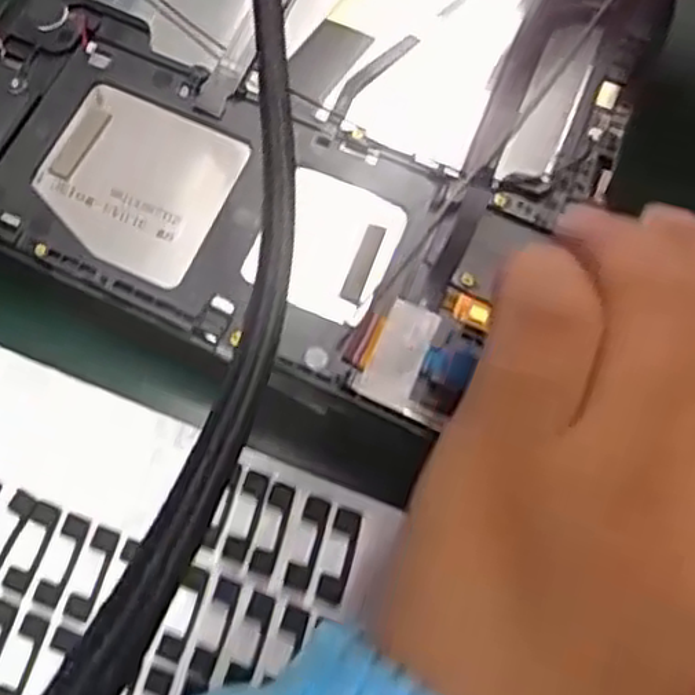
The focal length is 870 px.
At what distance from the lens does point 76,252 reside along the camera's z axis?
0.588ft

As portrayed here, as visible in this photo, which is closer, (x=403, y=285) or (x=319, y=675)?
(x=319, y=675)

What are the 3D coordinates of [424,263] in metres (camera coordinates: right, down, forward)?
(0.016, -0.018, 0.192)

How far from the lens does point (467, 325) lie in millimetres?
188

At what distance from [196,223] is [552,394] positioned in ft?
0.298

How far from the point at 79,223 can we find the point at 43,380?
0.121ft

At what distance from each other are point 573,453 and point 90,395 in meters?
0.109

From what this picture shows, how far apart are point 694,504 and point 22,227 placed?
135mm

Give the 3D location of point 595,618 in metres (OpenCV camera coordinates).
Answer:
(0.030, 0.034, 0.120)

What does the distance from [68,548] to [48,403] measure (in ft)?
0.104

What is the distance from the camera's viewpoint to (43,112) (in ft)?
0.616

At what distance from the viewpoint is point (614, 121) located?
8.31 inches

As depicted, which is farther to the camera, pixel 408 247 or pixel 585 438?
pixel 408 247

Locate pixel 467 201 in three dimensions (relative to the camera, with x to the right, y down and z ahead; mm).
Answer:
(26, -33, 197)

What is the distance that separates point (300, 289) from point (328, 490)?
0.044 m

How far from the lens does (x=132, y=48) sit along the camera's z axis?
0.198 meters

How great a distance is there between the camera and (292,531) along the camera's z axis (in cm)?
19.0

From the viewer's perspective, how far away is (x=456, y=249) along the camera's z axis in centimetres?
19.4

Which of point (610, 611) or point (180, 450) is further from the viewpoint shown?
point (180, 450)

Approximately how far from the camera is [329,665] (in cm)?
13.8

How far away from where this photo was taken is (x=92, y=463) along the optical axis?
186 millimetres
